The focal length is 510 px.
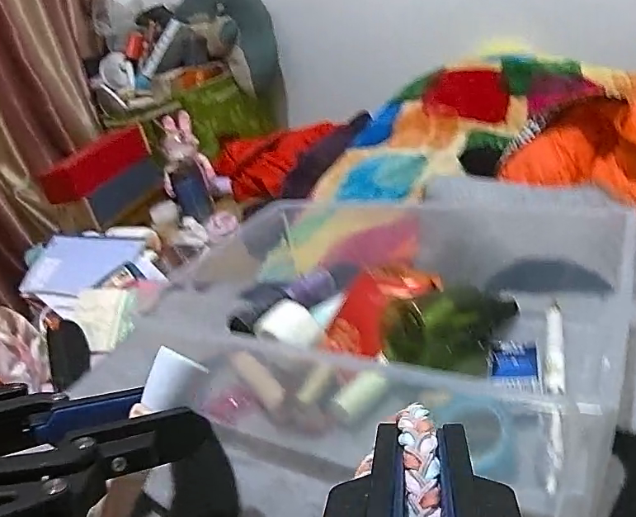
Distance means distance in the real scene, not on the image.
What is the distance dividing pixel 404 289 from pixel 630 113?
1.091 ft

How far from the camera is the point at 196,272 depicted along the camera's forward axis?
325mm

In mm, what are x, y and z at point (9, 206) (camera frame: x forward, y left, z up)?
(1670, 1178, 223)

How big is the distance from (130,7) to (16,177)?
0.870 metres

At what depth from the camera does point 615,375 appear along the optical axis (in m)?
0.145

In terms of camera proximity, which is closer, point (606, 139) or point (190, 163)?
point (606, 139)

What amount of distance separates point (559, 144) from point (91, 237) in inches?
36.44

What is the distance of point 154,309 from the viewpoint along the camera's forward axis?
0.977 ft

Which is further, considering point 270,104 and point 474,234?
point 270,104

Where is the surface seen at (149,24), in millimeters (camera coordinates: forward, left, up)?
(1926, 744, 992)

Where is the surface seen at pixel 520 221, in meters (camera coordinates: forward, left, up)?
(0.287, -0.119, 0.024)

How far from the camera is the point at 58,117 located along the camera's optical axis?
70.22 inches

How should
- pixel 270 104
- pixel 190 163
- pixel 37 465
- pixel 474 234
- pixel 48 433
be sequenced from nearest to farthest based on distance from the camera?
pixel 37 465 → pixel 48 433 → pixel 474 234 → pixel 190 163 → pixel 270 104

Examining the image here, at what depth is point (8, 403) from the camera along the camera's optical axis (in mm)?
168

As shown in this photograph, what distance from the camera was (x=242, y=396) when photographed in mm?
253

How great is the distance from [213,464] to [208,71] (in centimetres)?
180.4

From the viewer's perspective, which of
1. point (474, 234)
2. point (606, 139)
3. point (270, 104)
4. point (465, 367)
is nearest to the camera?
point (465, 367)

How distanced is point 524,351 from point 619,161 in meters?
0.308

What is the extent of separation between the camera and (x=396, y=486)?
0.093 metres

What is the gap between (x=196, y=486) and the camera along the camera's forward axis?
24.4 centimetres

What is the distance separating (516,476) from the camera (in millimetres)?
173

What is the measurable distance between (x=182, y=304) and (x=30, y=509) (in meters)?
0.219

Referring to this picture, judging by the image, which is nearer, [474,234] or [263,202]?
[474,234]
